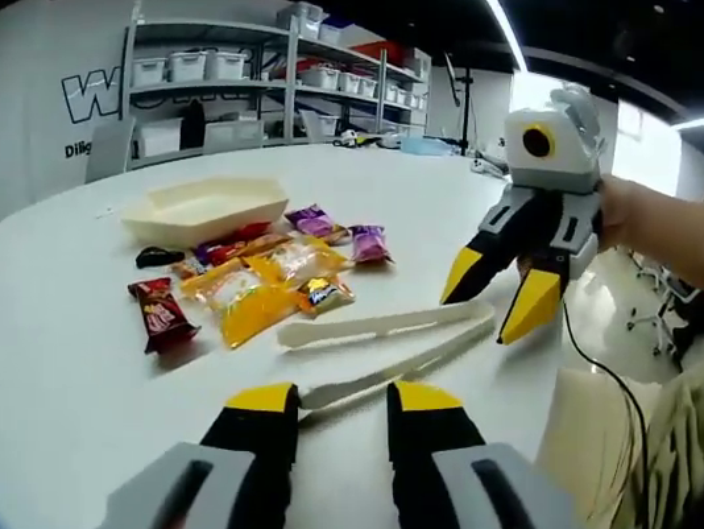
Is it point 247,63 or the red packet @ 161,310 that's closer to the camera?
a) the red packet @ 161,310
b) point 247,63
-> a
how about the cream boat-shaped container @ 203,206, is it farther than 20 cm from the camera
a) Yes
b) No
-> a
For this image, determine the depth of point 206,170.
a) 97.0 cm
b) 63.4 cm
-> b
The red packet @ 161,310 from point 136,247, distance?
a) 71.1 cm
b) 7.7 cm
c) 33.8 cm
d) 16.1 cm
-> d
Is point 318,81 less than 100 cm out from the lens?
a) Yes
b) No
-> b
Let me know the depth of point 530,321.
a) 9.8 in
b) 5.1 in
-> b
